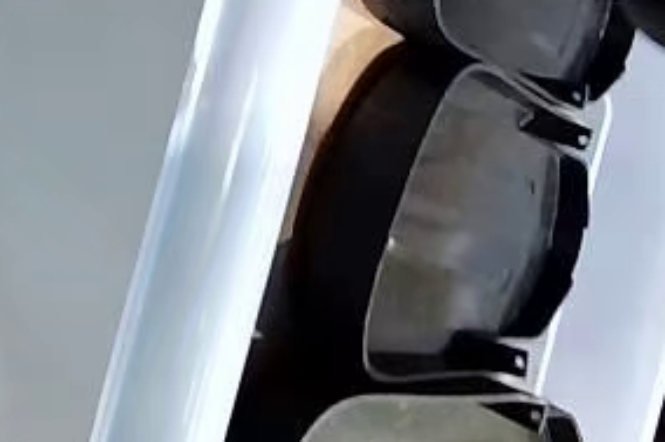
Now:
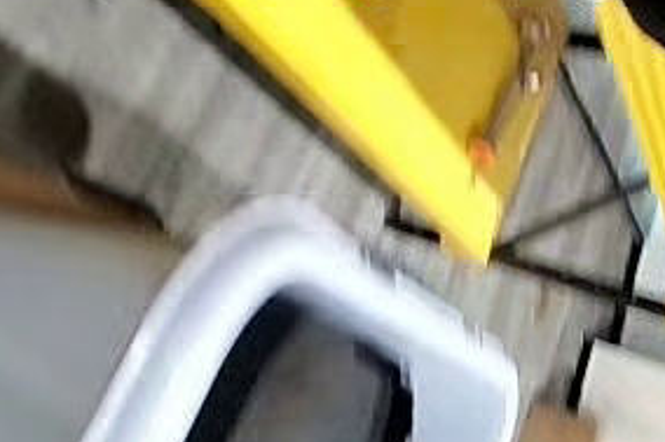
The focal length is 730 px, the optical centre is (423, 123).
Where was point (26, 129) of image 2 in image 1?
out of view
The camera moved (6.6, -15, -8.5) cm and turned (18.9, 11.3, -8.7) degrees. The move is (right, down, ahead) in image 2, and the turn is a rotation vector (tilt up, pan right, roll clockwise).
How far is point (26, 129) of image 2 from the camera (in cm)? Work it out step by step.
Match in image 1: out of view, so can't triangulate
Depth by eye ≈ 73.7 cm
